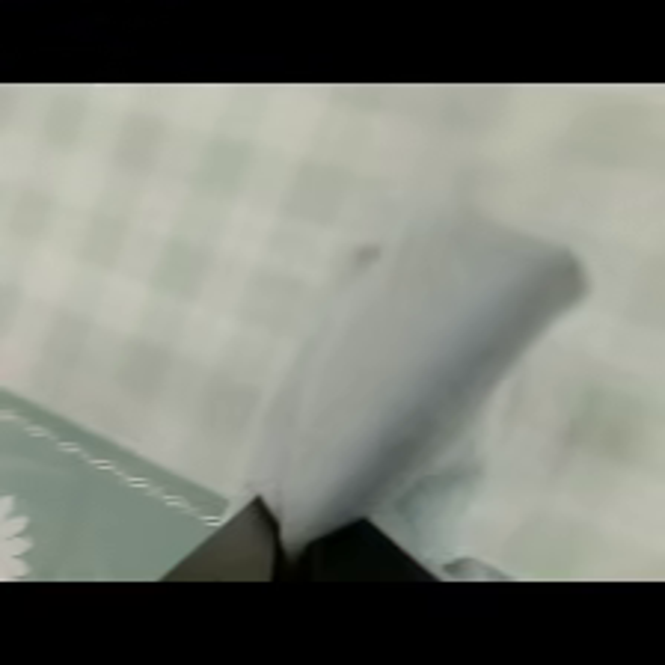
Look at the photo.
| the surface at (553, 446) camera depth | 0.403 metres. |
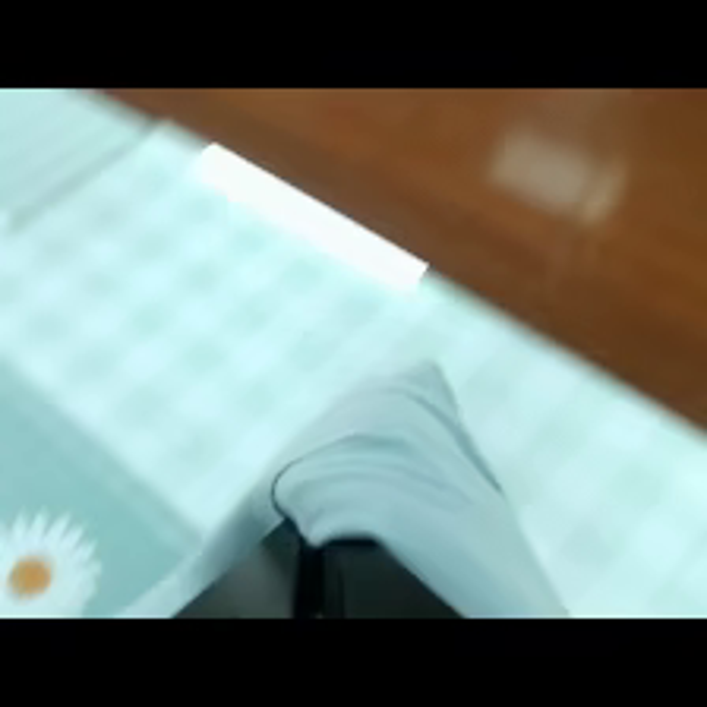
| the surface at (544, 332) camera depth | 0.706 metres. |
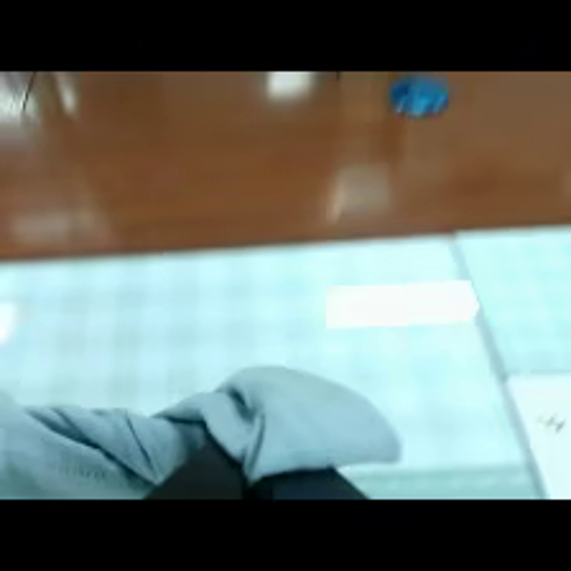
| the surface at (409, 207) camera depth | 0.644 metres. |
